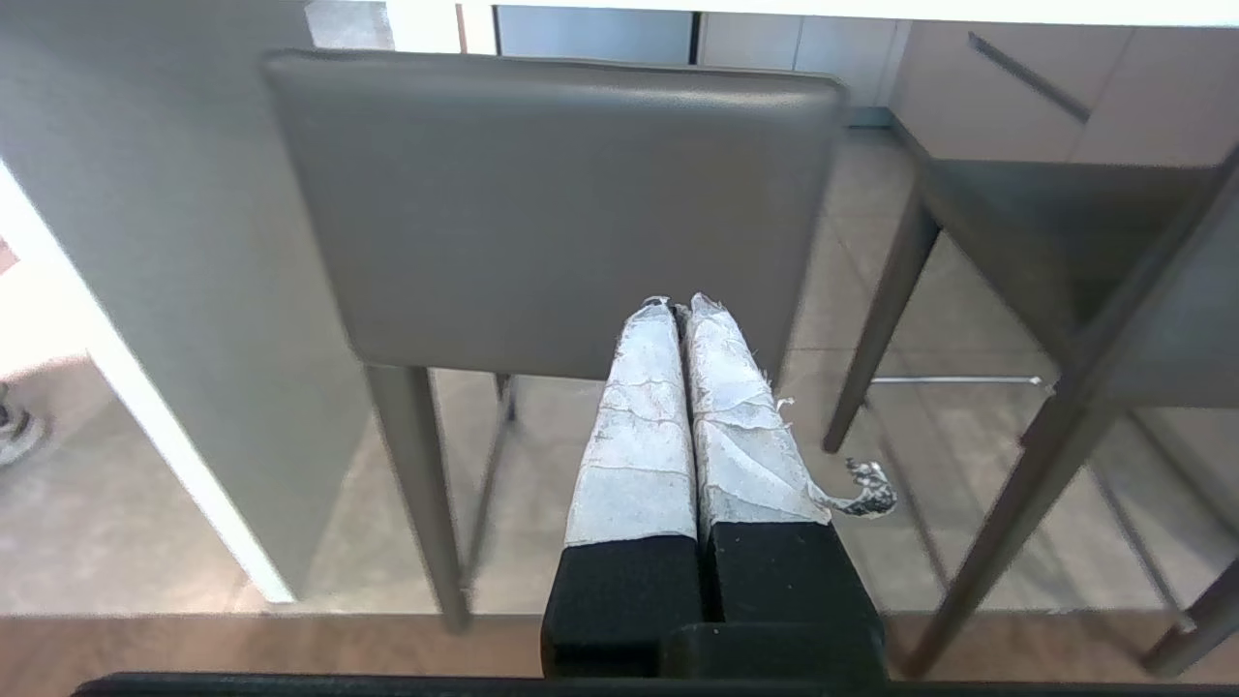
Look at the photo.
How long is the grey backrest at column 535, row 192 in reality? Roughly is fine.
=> 35 centimeters
